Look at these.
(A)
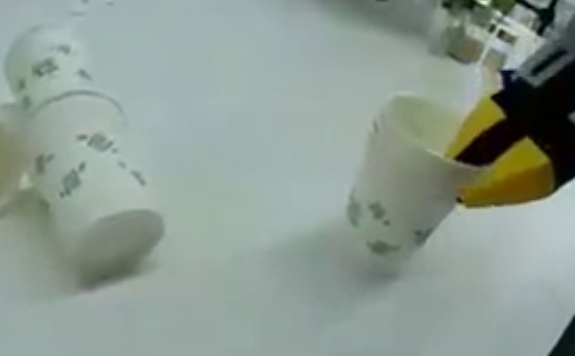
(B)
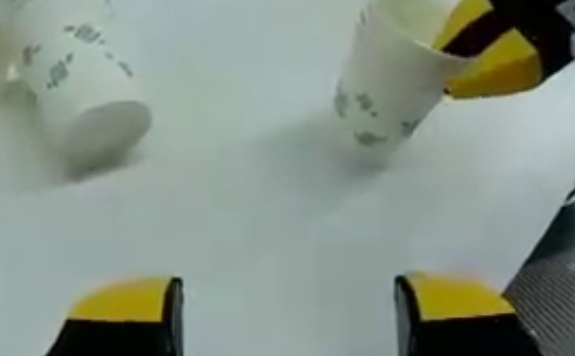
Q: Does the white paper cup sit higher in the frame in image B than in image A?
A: Yes
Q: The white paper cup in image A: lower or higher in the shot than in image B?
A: Lower
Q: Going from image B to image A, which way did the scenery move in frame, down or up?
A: Down
